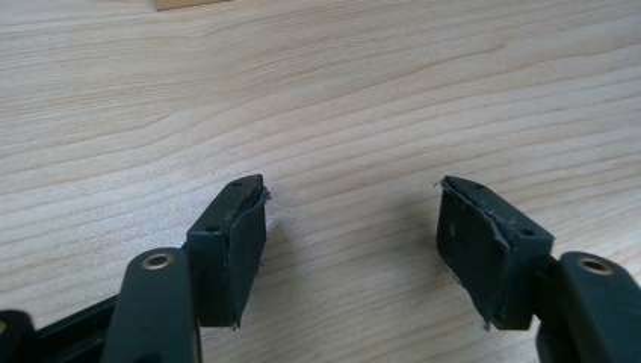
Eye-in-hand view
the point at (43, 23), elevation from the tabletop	0.000 meters.
